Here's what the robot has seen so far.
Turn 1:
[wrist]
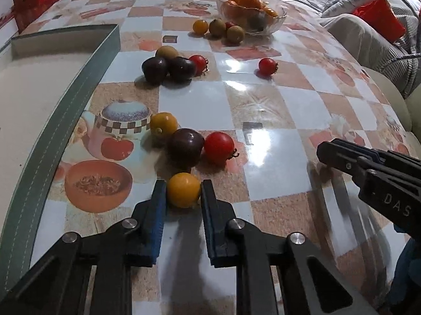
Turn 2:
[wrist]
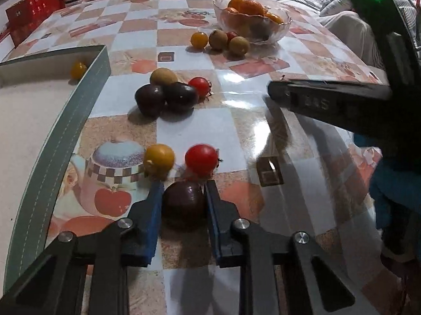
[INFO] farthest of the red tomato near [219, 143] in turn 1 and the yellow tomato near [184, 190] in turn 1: The red tomato.
